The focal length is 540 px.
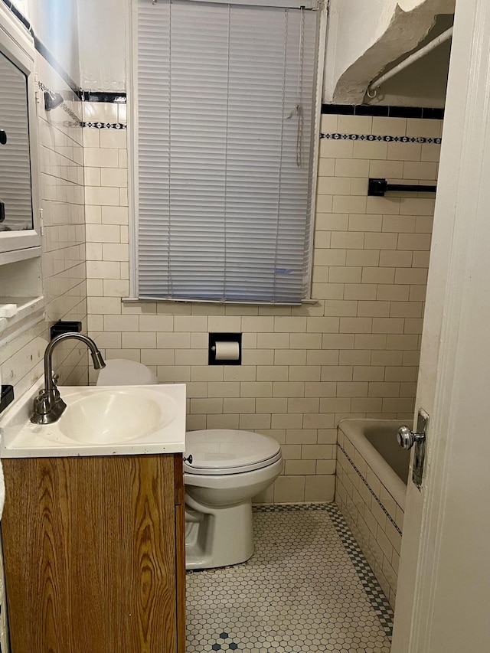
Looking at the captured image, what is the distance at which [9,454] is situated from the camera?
1.39m

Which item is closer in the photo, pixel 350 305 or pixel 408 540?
pixel 408 540

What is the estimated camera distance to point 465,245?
0.96 meters

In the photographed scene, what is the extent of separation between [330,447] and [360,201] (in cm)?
131

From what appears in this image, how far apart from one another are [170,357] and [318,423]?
2.86 feet

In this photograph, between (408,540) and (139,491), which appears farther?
(139,491)

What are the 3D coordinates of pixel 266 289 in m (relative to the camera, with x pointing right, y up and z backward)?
(0.11, 0.18, -2.72)

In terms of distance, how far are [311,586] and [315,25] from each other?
251 cm

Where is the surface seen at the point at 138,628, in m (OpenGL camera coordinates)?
(-0.30, -0.86, -1.53)

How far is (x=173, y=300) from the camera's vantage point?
8.79ft

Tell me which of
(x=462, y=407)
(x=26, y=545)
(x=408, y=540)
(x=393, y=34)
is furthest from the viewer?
(x=393, y=34)

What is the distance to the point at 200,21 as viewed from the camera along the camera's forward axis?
8.05 ft

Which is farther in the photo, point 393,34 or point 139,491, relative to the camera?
point 393,34

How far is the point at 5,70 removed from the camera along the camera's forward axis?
53.3 inches

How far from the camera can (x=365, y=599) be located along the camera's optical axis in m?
2.22

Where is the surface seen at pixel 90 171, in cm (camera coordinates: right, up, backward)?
(-73, 73, -255)

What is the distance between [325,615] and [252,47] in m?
2.47

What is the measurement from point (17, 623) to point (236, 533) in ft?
3.64

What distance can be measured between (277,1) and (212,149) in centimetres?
72

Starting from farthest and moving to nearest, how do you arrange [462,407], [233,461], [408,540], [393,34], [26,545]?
[233,461]
[393,34]
[26,545]
[408,540]
[462,407]

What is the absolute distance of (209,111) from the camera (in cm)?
253

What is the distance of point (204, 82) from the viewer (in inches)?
98.7

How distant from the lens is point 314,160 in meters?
2.64
